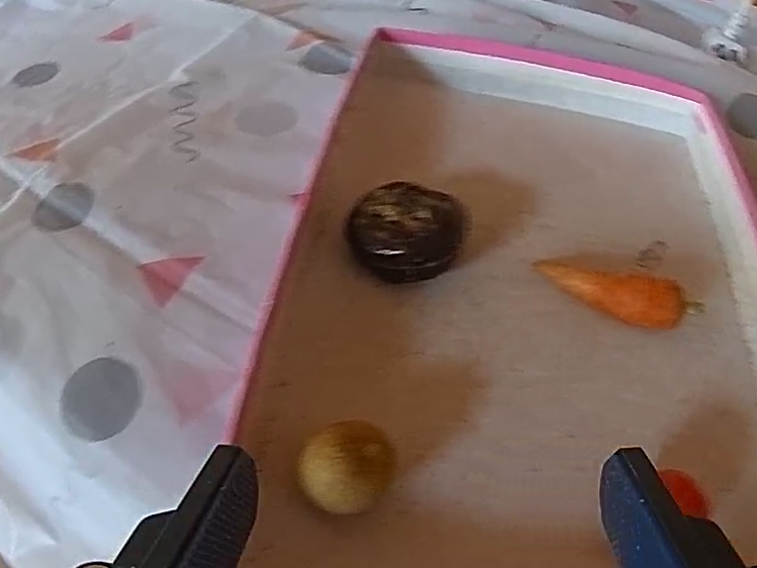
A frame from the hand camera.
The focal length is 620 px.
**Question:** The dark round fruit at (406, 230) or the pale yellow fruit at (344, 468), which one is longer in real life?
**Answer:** the dark round fruit

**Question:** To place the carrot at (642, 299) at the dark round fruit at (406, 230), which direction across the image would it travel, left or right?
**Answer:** left

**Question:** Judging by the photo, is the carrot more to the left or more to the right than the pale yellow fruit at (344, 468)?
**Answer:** right

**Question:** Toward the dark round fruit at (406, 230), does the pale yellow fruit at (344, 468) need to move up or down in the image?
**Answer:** up

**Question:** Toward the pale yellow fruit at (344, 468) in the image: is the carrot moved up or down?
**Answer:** down

